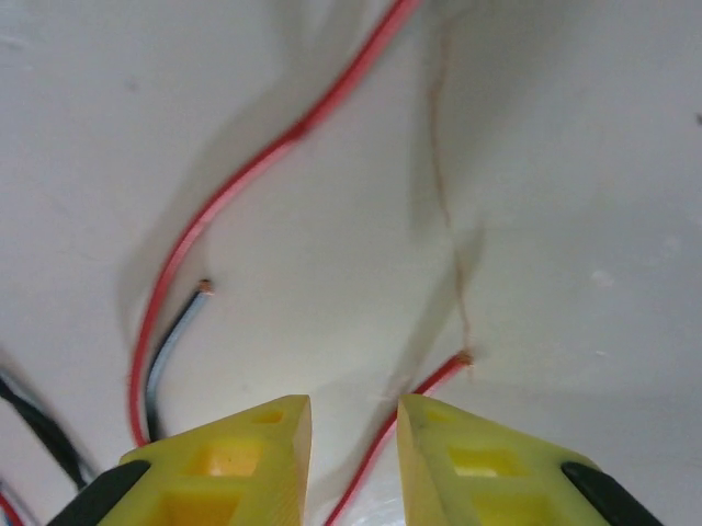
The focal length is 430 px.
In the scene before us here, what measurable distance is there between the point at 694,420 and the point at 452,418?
0.054 m

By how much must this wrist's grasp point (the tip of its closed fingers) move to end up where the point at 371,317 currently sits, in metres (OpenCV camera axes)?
(0.004, -0.021, 0.006)

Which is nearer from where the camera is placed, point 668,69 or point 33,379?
point 668,69

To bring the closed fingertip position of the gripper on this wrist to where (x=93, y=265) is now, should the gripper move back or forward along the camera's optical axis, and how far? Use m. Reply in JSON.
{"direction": "forward", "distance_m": 0.023}

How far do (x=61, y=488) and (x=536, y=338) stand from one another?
18.8 centimetres

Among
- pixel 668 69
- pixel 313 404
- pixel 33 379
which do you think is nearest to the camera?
pixel 668 69

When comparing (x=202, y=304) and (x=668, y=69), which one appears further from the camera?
(x=202, y=304)

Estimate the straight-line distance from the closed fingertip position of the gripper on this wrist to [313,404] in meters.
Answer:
0.025

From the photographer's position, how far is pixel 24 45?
0.095m

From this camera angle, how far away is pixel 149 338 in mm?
121

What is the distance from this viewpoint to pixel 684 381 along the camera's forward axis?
3.40 inches

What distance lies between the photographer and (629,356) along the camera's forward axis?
0.287ft

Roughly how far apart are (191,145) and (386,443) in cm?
8.9

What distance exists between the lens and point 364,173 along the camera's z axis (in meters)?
0.087

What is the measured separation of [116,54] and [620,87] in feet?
0.318

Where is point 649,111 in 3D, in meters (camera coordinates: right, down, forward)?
(0.049, -0.025, 0.070)

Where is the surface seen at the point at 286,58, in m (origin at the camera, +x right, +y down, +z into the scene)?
(-0.012, -0.039, 0.082)

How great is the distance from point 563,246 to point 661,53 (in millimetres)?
34

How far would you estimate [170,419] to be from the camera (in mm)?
134

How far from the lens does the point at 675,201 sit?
0.243 ft

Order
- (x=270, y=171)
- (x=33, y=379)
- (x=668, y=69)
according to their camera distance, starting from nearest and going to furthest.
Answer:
(x=668, y=69) → (x=270, y=171) → (x=33, y=379)

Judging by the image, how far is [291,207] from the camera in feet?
0.308

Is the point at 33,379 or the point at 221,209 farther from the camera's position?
the point at 33,379

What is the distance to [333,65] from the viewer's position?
3.14 inches

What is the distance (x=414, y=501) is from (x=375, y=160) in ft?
0.206

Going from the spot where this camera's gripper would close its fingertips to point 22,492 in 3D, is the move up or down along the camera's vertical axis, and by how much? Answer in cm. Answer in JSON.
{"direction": "down", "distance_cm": 6.3}

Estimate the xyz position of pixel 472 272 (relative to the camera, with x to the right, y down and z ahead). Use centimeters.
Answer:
(2.5, 0.2, 8.9)
